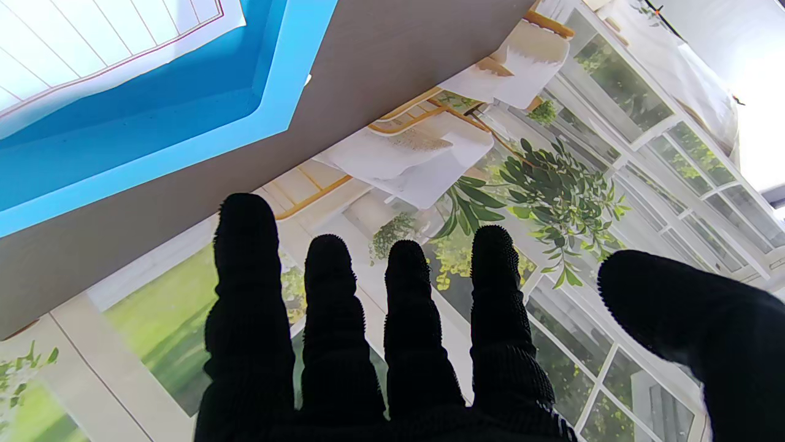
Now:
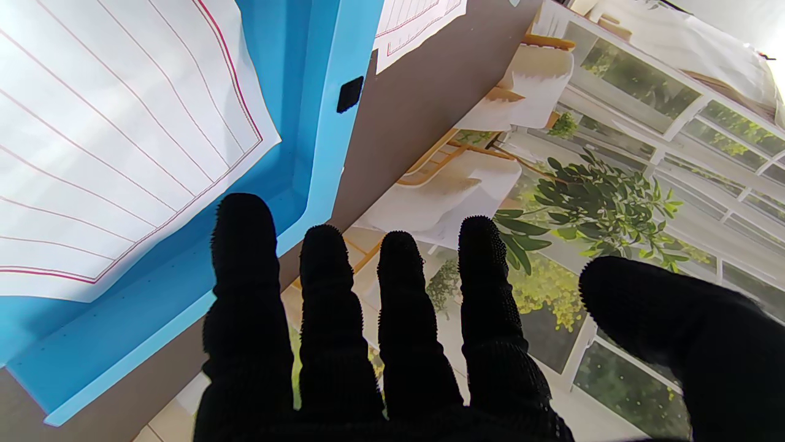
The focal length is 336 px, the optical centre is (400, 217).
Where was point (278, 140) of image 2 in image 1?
[242, 22]
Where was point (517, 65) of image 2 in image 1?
[514, 40]
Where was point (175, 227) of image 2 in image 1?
[104, 85]
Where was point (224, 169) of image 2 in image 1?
[172, 33]
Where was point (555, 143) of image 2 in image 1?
[531, 127]
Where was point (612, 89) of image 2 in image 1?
[597, 89]
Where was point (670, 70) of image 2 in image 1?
[653, 82]
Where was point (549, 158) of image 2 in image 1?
[522, 139]
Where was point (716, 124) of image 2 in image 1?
[679, 145]
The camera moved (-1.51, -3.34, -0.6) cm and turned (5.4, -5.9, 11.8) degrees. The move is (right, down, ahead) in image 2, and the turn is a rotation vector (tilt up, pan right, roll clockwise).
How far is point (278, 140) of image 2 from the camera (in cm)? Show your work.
Match in image 1: (242, 22)
Lens distortion: small
Corrected for the turn = (242, 22) rotated by (-5.4, 5.9, -11.8) degrees = (258, 99)
Shift in y = 99 - 140 = -41 px
Pixels from centre = 99 - 217 = -118 px
Depth = (focal length * move down - pixels from centre * move ahead) / shift = (336 * (-3.34) - (-118) * (-0.6)) / (-41) = (-1122.24 - 70.8) / (-41) = -1193.04 / (-41) = 29.1 cm
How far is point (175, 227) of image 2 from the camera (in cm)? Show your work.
Match in image 1: (104, 85)
Lens distortion: small
Corrected for the turn = (104, 85) rotated by (-5.4, 5.9, -11.8) degrees = (151, 182)
Shift in y = 182 - 227 = -45 px
Pixels from centre = 182 - 217 = -35 px
Depth = (focal length * move down - pixels from centre * move ahead) / shift = (336 * (-3.34) - (-35) * (-0.6)) / (-45) = (-1122.24 - 21) / (-45) = -1143.24 / (-45) = 25.4 cm
